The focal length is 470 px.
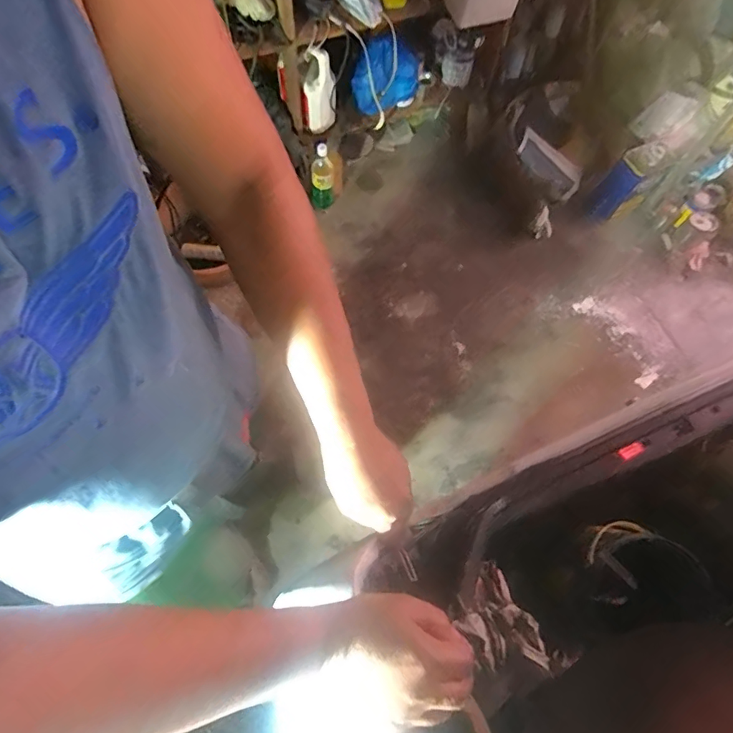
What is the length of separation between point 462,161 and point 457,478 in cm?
137.2

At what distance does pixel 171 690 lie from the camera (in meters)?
0.28

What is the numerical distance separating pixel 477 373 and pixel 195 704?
1.37 metres

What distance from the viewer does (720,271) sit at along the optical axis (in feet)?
6.03

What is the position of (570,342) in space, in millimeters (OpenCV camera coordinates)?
(724, -85, 1660)

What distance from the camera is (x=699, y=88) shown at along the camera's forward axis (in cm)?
178.8

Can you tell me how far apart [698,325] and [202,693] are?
1.87m

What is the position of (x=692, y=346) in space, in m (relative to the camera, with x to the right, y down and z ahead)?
(1.119, -0.070, 1.602)

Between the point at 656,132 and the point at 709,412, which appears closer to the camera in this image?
the point at 709,412

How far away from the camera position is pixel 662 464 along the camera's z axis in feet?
2.80

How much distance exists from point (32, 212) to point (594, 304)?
179.6 centimetres

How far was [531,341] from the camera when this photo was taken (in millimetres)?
1643

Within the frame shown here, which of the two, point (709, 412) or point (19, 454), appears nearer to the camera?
point (19, 454)

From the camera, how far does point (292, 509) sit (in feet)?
4.27

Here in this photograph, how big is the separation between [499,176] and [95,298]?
195.0cm

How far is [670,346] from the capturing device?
1622mm

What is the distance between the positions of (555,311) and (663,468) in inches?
36.78

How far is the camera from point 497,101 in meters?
1.90

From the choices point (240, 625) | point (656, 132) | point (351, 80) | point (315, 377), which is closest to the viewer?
point (240, 625)

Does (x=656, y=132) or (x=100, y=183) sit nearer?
(x=100, y=183)

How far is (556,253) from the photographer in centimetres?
184.1

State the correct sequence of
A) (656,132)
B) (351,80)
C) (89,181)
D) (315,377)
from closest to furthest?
(89,181) → (315,377) → (351,80) → (656,132)

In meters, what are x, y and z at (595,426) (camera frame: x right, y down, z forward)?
(0.414, 0.108, 0.842)
